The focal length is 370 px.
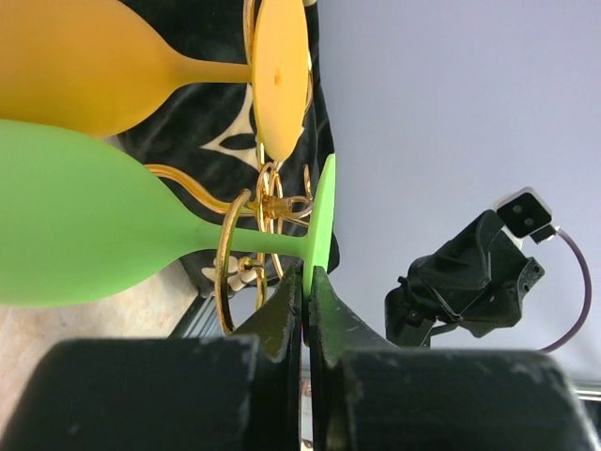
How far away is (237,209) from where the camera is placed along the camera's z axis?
13.2 cm

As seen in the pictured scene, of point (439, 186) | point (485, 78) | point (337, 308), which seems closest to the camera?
point (337, 308)

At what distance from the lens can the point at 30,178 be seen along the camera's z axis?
12.3cm

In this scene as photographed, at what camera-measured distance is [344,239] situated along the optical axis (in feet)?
2.602

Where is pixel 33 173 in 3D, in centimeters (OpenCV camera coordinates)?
(-9.3, -1.8, 12.4)

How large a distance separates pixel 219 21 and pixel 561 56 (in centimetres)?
52.9

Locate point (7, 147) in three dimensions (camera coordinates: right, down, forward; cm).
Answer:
(-10.2, -2.7, 12.5)

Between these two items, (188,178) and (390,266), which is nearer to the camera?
(188,178)

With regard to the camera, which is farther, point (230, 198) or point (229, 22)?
point (230, 198)

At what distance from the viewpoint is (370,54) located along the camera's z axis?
62.2 centimetres

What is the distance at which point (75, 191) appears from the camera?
0.129 m

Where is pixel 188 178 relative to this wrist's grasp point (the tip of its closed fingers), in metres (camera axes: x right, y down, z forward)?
(-0.082, -0.053, 0.106)

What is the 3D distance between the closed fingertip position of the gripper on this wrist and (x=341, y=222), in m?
0.632

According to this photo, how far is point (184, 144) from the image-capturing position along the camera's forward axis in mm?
515

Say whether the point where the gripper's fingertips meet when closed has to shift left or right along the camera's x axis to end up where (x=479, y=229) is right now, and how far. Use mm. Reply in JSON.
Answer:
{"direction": "right", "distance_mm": 171}

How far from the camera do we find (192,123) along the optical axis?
0.498 m

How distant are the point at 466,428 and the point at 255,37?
0.135m

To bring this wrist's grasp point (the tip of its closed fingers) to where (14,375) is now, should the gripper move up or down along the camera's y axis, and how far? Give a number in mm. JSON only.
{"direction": "down", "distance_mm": 141}

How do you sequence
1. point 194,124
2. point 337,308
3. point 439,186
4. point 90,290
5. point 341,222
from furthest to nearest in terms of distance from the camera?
point 341,222 > point 439,186 > point 194,124 > point 90,290 > point 337,308

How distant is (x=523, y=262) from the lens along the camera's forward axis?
0.366 metres

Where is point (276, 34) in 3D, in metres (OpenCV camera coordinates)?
(-0.012, -0.080, 0.153)

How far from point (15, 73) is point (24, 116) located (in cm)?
1.6

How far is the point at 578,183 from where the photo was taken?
65.9 centimetres

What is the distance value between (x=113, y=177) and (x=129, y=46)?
0.063 meters

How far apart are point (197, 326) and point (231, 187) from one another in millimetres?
382

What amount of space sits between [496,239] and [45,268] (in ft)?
1.248

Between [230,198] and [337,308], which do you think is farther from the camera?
[230,198]
